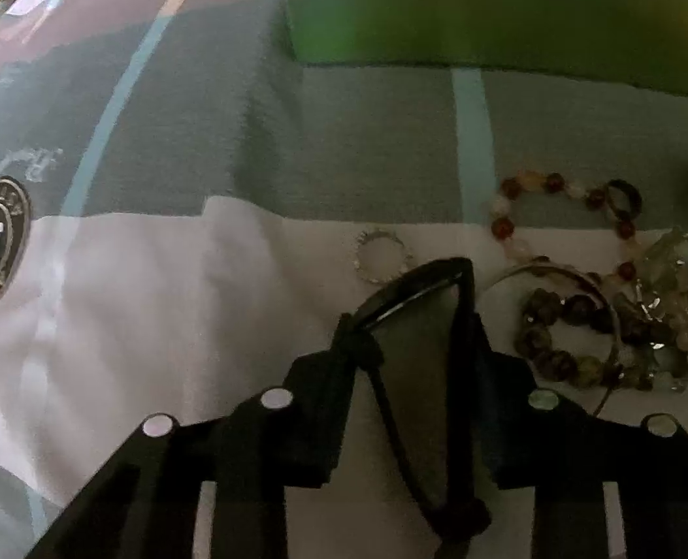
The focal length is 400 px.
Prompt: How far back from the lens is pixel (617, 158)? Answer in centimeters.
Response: 14.2 centimeters

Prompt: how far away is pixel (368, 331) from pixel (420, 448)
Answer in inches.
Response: 1.6 inches

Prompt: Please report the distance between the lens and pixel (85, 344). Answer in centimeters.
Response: 14.0 centimeters

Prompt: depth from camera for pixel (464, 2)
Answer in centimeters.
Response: 13.0 centimeters

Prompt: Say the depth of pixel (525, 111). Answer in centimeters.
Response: 15.5 centimeters

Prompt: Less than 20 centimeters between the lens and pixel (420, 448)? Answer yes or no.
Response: yes

